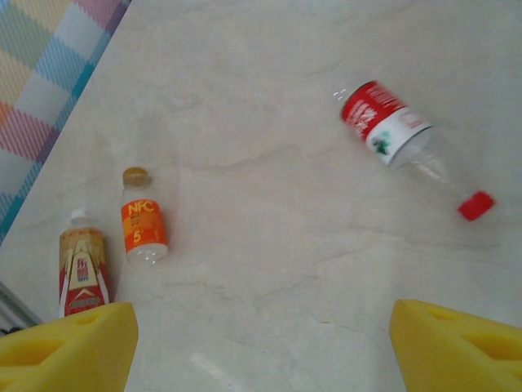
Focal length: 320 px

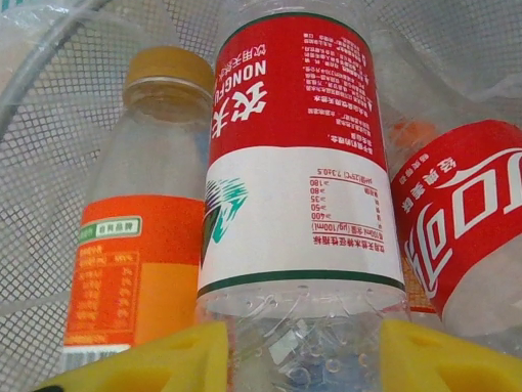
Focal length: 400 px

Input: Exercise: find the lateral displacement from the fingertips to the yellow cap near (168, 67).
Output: Left by 2.1 inches.
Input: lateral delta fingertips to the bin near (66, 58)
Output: Left by 4.1 inches.
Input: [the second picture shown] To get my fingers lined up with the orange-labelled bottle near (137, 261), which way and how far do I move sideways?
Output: Left by 2.1 inches.
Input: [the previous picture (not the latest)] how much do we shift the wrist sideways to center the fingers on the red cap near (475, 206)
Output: Right by 8.6 inches.
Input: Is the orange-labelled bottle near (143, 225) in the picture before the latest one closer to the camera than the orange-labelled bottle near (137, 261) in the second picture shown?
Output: No.
